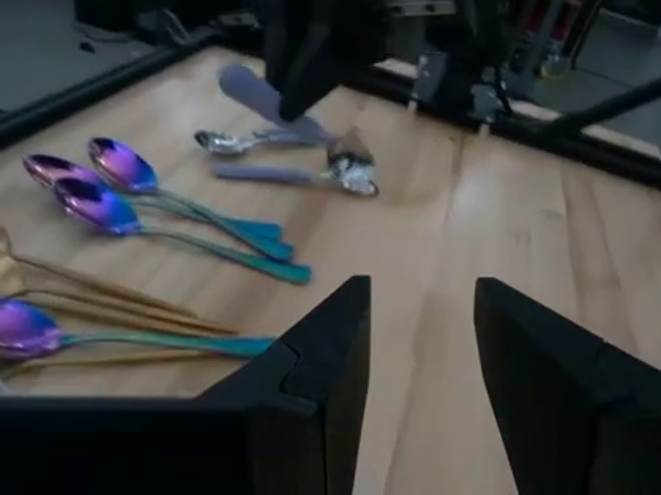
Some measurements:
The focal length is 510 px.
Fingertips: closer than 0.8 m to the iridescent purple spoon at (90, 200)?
Yes.
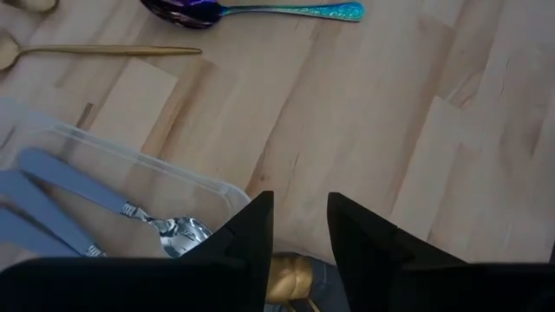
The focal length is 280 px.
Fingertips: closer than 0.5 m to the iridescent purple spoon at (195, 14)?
Yes.
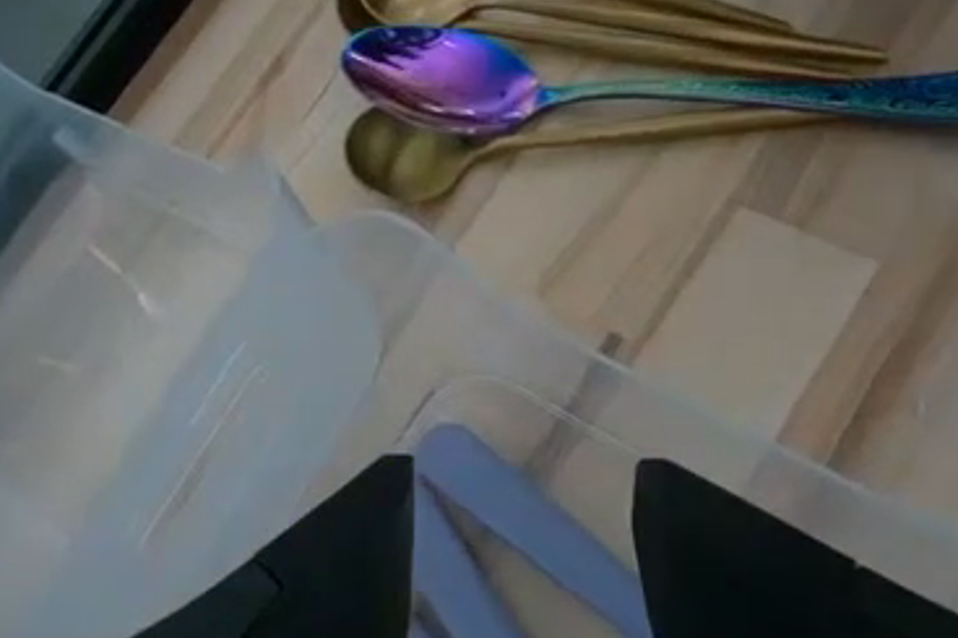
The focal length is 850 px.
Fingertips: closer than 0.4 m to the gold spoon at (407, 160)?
Yes.
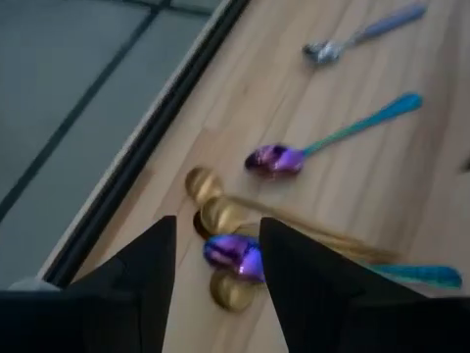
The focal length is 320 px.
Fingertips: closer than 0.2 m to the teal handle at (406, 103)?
No.
